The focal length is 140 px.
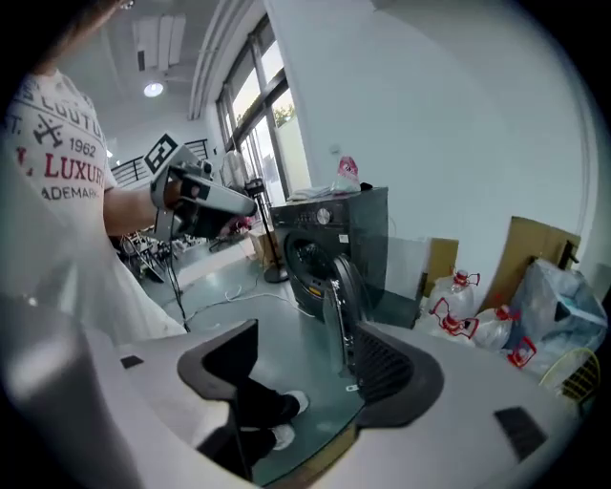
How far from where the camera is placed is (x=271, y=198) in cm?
283.6

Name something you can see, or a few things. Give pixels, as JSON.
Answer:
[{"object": "door", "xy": [341, 306]}]

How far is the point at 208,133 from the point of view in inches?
128.56

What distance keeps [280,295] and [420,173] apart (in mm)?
1533

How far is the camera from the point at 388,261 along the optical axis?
0.993 m

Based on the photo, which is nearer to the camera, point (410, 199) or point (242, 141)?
point (410, 199)

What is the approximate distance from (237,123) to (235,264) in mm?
3037

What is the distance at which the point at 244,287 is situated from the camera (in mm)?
1621

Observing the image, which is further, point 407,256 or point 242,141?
point 242,141

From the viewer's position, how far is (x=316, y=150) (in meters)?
1.268

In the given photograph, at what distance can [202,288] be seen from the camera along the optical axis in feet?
5.710

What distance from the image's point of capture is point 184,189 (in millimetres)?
148

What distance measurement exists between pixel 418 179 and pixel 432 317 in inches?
33.88

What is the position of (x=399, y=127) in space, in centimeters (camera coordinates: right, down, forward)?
(64.5, -82.5, 70.1)

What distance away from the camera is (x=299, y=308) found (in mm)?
1178

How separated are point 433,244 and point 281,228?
3.525 ft

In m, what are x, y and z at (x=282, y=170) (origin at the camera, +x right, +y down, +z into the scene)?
(-0.376, -1.327, 2.248)

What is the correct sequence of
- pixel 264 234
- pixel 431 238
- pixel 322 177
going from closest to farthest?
1. pixel 431 238
2. pixel 322 177
3. pixel 264 234
